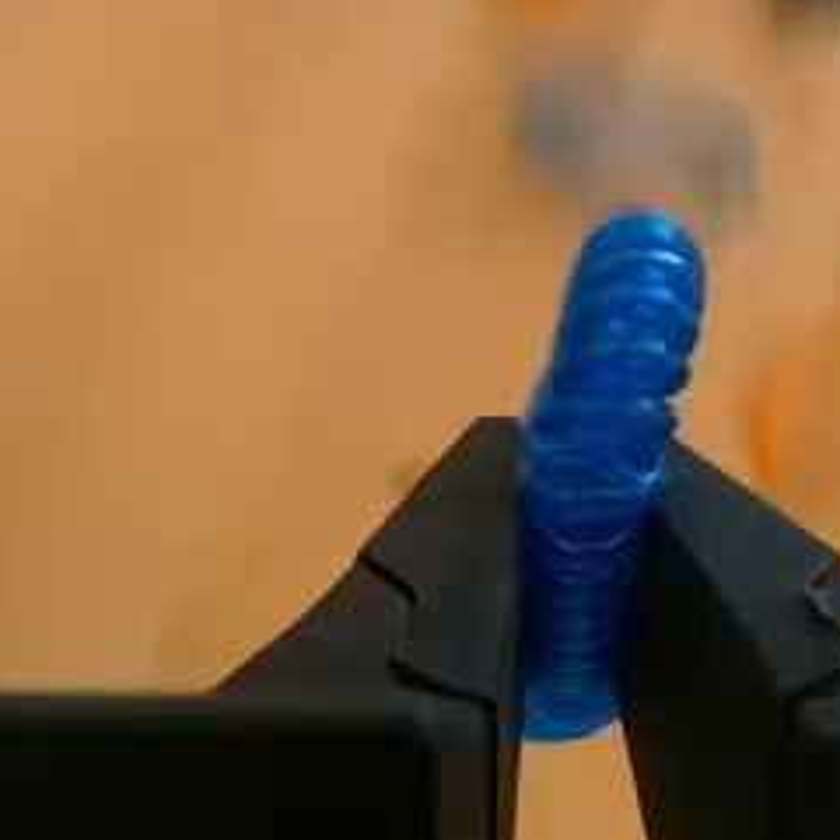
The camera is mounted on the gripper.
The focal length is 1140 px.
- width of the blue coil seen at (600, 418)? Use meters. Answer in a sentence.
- The span of the blue coil seen at (600, 418) from edge to edge is 0.010 meters.
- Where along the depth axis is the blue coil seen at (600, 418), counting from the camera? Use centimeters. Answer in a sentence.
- Looking through the camera, the blue coil seen at (600, 418) is about 8.3 centimeters away.
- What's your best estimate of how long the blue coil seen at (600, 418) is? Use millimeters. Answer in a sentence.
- In the real world, the longest dimension of the blue coil seen at (600, 418) is about 43 millimeters.
